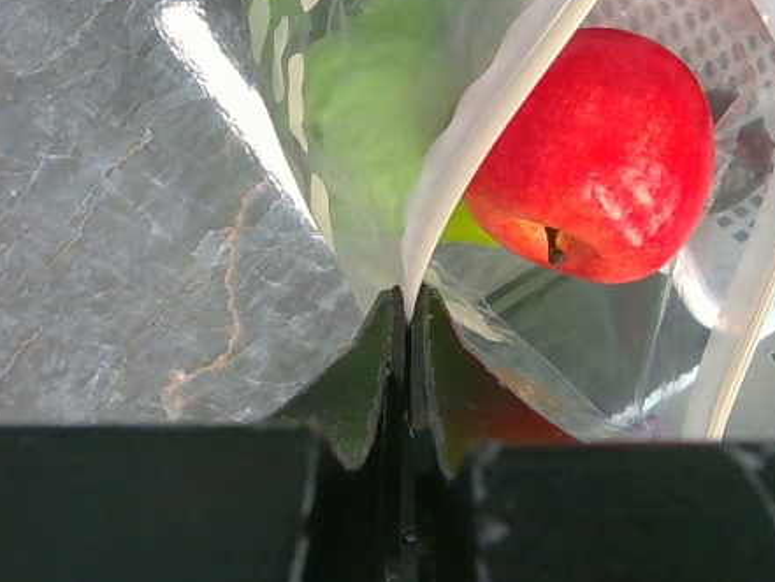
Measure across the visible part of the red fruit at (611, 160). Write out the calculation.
Actual size ≈ 7.8 cm
Endpoints: (542, 265), (679, 60)
Size in pixels = √((679 − 542)² + (265 − 60)²) = 247 px
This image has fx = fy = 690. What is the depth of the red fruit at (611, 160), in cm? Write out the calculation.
Distance = focal length × actual size / size in pixels = 690 × 7.8 / 247 = 21.8 cm
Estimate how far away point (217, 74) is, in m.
0.343
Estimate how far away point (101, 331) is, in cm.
38.2
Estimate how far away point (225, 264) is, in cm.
38.1
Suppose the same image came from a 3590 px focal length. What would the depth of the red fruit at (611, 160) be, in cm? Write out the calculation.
Distance = focal length × actual size / size in pixels = 3590 × 7.8 / 247 = 113.4 cm
